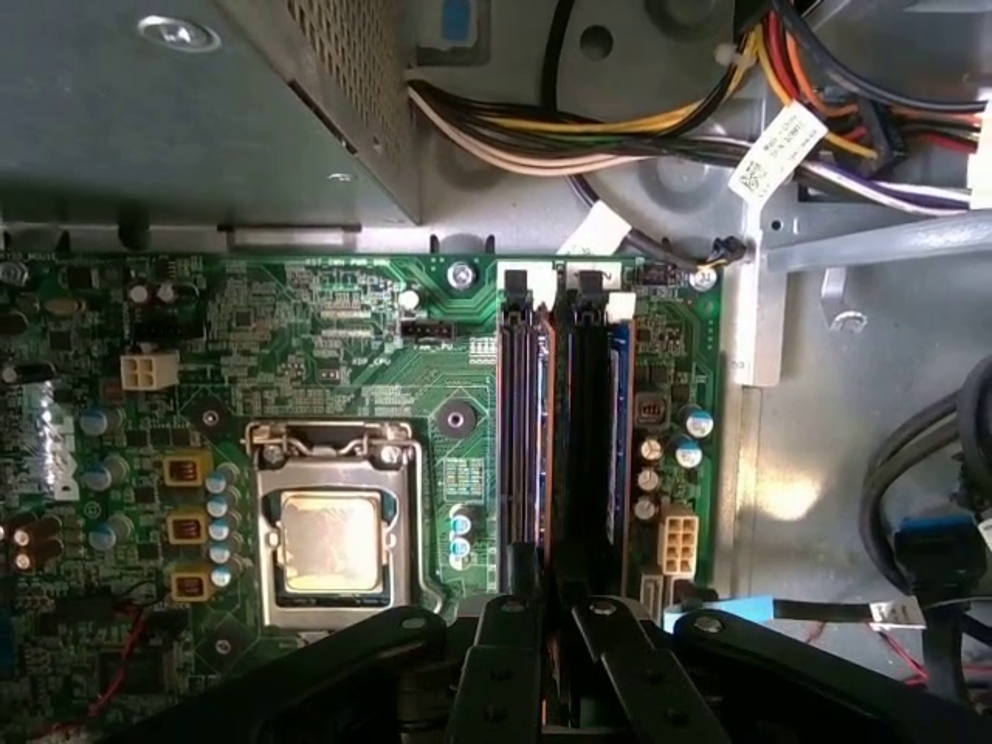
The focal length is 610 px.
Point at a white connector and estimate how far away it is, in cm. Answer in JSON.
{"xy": [146, 372], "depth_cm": 17.5}
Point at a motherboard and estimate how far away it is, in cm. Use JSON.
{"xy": [264, 450], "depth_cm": 18.5}
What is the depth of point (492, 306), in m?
0.18
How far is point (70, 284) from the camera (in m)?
0.18
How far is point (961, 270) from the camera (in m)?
0.20
